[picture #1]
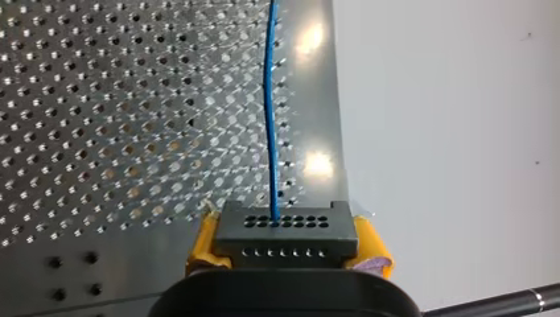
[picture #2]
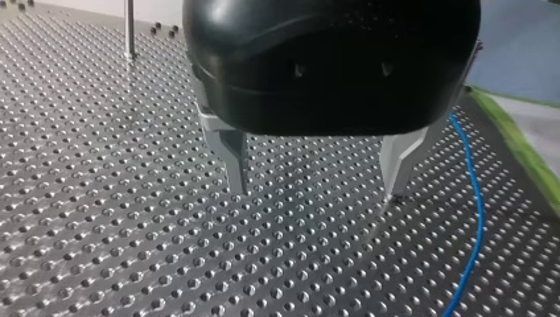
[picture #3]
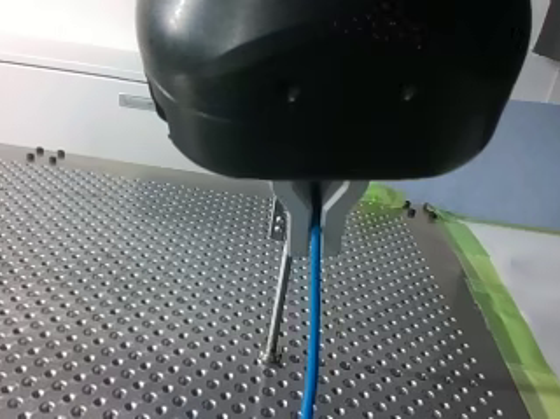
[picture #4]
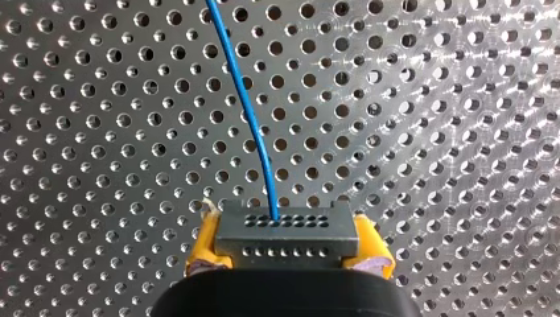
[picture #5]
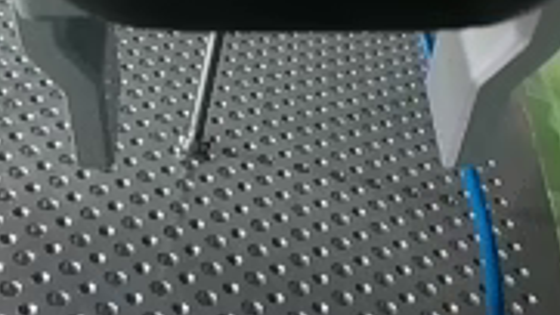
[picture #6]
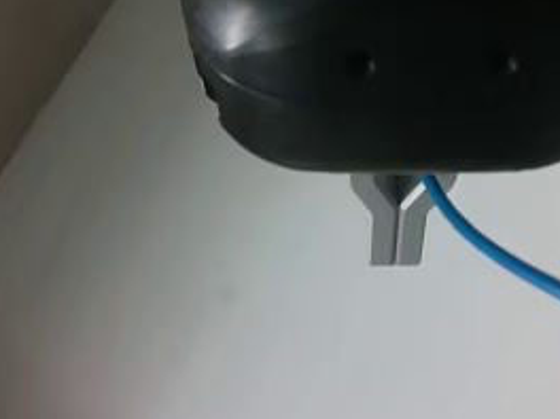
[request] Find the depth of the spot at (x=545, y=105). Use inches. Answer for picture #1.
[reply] That's 45.5 inches.
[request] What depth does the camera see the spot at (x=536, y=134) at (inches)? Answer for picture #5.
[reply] Looks like 23.8 inches.
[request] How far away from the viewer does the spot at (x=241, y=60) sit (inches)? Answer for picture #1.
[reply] Maybe 15.4 inches.
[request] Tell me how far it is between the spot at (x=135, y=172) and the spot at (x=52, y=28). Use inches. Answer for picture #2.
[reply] Roughly 14.8 inches.
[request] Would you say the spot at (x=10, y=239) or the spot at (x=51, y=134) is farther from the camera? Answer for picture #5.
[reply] The spot at (x=51, y=134) lies farther out.
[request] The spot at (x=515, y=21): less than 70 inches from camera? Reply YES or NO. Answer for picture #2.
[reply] YES
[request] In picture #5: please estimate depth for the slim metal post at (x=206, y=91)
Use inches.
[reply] About 18.9 inches.
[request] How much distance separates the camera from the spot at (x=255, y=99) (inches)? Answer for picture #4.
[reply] Estimated at 9.9 inches.
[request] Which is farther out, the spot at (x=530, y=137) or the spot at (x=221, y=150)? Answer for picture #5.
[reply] The spot at (x=530, y=137).
